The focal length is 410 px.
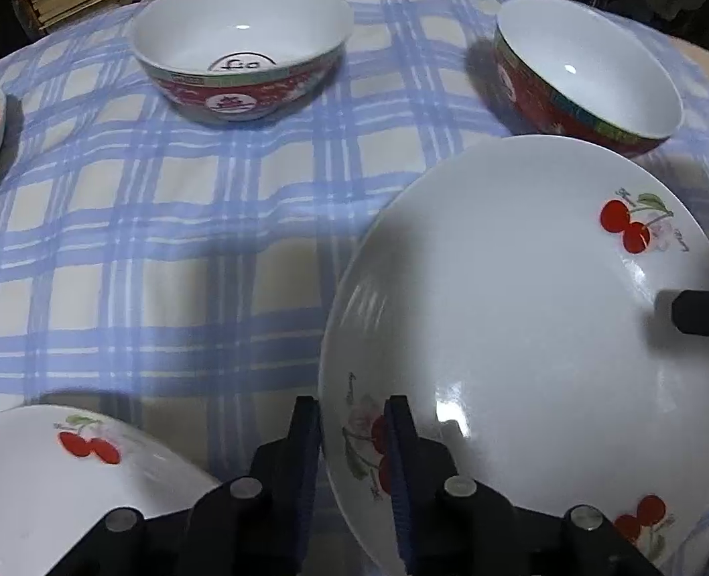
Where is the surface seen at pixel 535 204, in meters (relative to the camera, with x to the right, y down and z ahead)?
(0.072, -0.034, 0.152)

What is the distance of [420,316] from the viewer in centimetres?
14.7

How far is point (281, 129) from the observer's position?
7.69 inches

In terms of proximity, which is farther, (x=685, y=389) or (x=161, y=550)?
(x=685, y=389)

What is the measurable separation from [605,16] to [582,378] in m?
0.353

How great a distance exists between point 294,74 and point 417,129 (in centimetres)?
6.4

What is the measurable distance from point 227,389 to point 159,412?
3.0cm

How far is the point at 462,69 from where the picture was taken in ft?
0.693

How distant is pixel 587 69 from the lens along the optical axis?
0.203 m

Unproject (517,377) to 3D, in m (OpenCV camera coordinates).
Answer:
(0.063, 0.035, 0.150)

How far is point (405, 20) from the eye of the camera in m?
0.230

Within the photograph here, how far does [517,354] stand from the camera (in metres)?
0.152

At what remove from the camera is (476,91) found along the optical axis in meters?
0.205

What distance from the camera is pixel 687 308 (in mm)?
134

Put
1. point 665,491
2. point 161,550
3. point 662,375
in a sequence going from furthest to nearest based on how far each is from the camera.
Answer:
1. point 662,375
2. point 665,491
3. point 161,550

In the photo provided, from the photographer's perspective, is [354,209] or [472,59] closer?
[354,209]

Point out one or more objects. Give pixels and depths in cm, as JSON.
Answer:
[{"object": "blue checked tablecloth", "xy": [157, 267], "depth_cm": 16.2}]

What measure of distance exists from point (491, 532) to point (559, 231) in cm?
13.0
